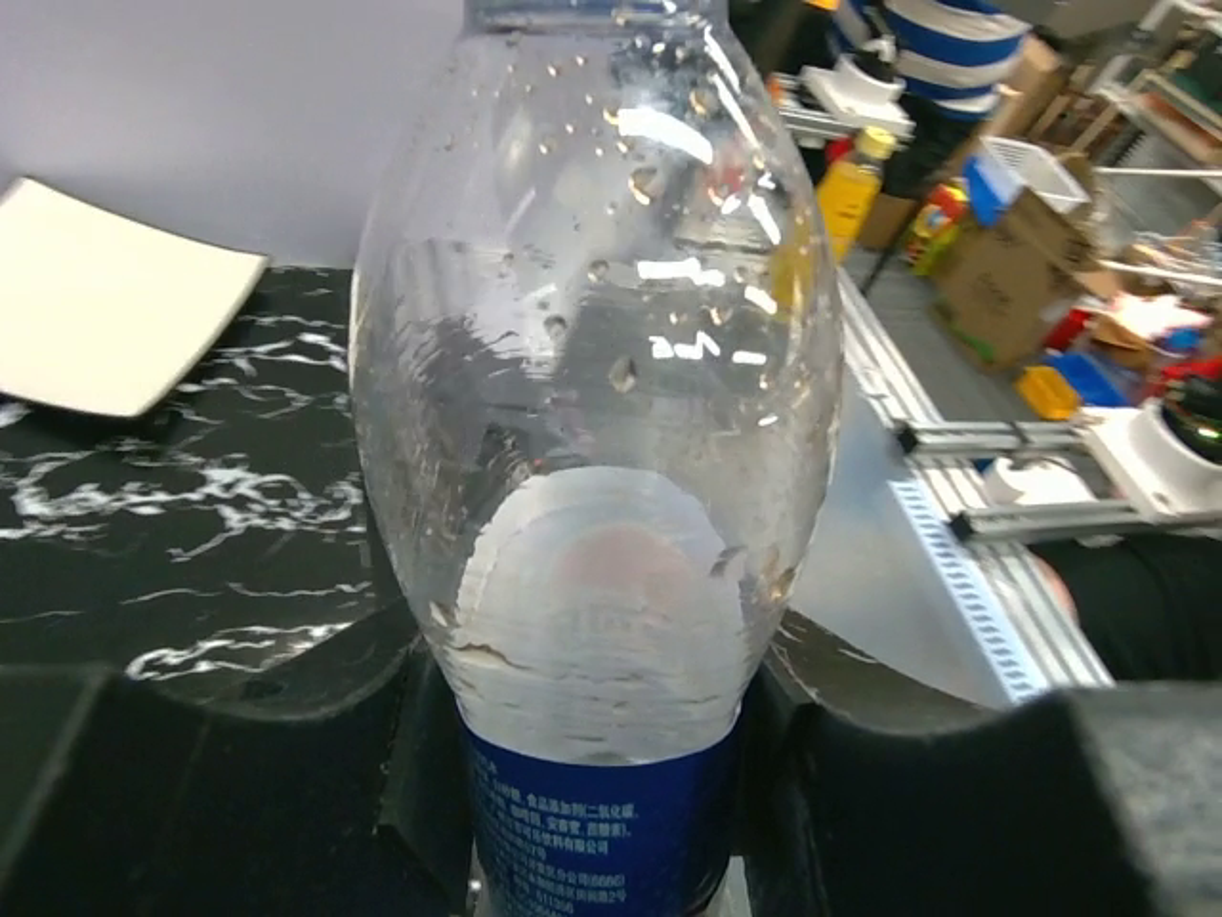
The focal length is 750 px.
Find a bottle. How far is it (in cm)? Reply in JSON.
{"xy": [596, 411], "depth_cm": 7.5}
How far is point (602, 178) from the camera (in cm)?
7.3
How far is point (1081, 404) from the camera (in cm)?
250.2
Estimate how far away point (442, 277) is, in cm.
7.6
